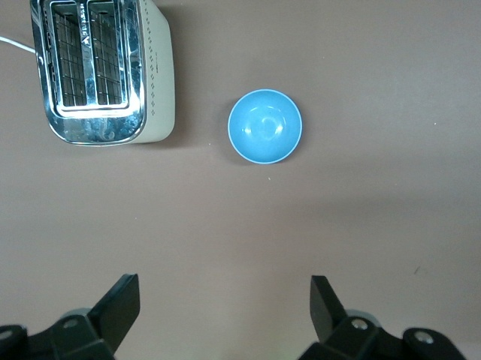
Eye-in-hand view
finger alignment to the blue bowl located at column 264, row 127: Right 2 inches, then up 5 inches.
